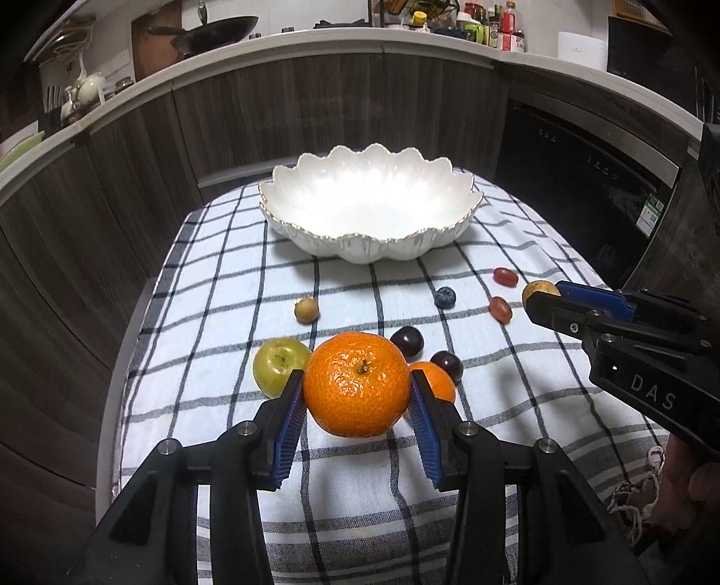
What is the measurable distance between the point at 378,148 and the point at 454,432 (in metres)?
0.456

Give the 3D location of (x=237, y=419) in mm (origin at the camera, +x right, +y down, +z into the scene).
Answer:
(-94, 89, 191)

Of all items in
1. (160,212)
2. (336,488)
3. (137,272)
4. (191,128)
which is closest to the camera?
(336,488)

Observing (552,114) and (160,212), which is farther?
(160,212)

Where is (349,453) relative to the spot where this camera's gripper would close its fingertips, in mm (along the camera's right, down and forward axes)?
(-5, 68, 44)

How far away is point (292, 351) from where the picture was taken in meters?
0.189

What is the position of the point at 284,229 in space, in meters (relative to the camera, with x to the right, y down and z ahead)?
(-0.072, -0.077, 0.260)

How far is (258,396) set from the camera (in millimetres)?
205

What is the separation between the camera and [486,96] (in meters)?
0.614

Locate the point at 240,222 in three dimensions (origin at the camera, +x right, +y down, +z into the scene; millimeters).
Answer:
(-176, -127, 380)

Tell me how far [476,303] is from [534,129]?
2.224 ft

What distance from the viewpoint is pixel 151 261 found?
85.5 cm

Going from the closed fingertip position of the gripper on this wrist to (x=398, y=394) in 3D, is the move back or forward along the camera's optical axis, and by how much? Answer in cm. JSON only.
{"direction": "back", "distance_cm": 3.1}

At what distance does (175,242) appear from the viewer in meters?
0.346

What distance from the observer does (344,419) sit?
94 mm

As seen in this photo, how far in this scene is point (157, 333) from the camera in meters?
0.245

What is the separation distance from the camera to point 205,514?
0.135m

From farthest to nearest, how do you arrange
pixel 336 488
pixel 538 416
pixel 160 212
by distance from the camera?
pixel 160 212, pixel 538 416, pixel 336 488

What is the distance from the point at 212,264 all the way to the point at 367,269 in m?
0.199

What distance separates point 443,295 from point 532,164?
2.241 feet

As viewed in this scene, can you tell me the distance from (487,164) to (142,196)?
46.79 inches

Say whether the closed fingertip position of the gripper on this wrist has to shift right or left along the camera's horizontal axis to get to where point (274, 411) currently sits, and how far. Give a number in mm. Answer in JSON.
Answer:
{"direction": "left", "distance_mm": 27}

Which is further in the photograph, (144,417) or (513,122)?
(513,122)

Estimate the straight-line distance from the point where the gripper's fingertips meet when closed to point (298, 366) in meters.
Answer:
0.067

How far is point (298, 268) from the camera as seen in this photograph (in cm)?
30.9

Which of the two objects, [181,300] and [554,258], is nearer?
[181,300]

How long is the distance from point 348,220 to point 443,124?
2.037 ft
